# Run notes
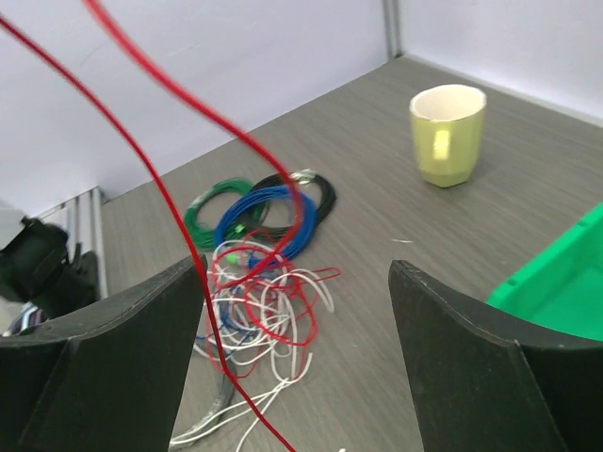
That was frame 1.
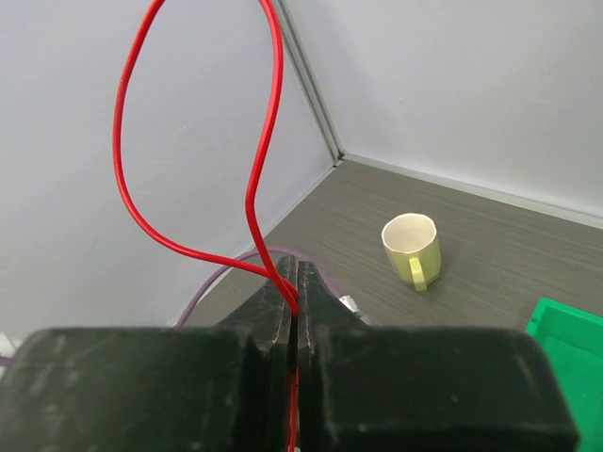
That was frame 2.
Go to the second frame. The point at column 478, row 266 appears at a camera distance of 60.7 cm.
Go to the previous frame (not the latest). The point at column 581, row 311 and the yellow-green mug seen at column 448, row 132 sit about 22.1 cm from each other.
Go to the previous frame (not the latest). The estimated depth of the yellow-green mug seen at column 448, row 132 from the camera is 41.5 cm.
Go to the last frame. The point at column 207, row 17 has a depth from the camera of 68.9 cm.
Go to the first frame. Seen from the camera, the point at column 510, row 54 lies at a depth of 60.7 cm.
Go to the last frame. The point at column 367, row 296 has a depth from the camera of 65.2 cm.
